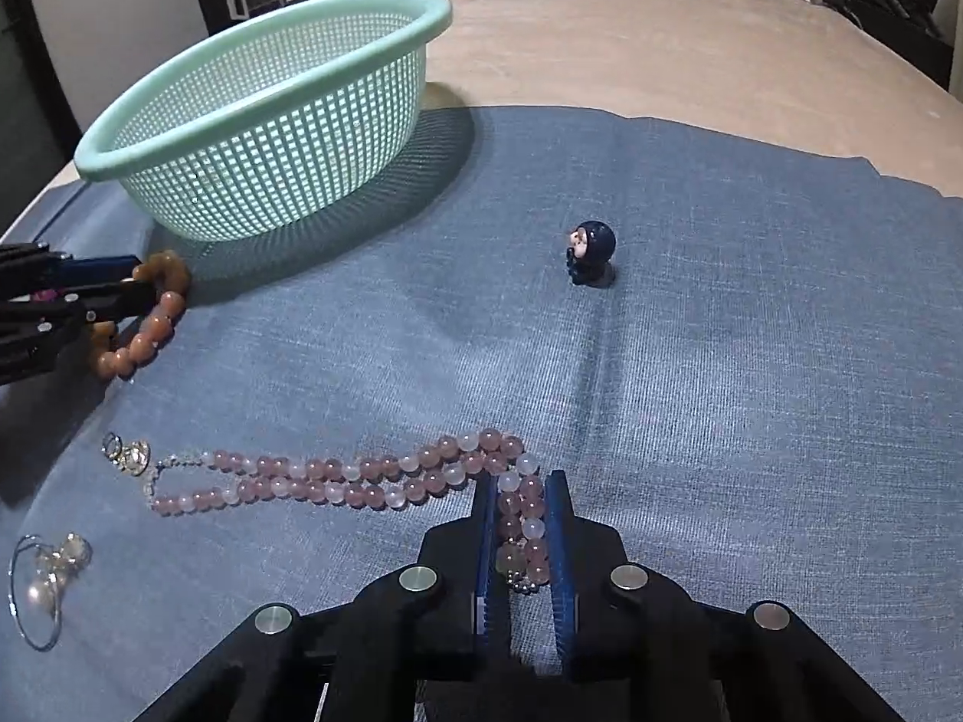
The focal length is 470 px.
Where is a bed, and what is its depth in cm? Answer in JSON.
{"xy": [666, 53], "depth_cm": 30.1}
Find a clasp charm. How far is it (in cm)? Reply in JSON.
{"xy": [126, 455], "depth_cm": 12.9}
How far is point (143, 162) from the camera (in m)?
0.116
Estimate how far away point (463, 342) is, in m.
0.145
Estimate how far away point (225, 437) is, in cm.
13.2
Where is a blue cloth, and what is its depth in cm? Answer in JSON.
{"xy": [742, 320], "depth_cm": 13.8}
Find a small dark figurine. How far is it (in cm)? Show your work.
Location: (593, 252)
Endpoints: (566, 251), (614, 255)
Size in the image = sqrt((614 - 566)^2 + (255 - 251)^2) = 48 px
Physical size: about 1.6 cm
Distance = focal length * physical size / size in the image = 470 * 1.6 / 48 = 15.7 cm
